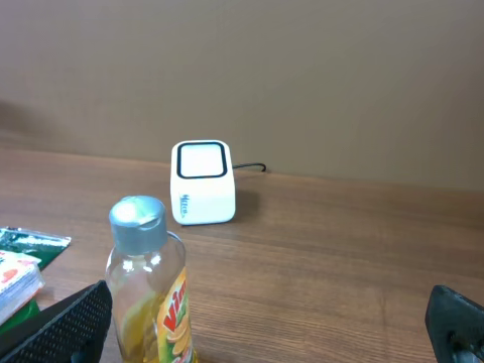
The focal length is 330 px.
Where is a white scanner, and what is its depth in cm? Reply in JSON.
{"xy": [204, 198], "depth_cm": 45.5}
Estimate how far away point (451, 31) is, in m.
0.494
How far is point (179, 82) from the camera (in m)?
0.600
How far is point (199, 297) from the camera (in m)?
0.345
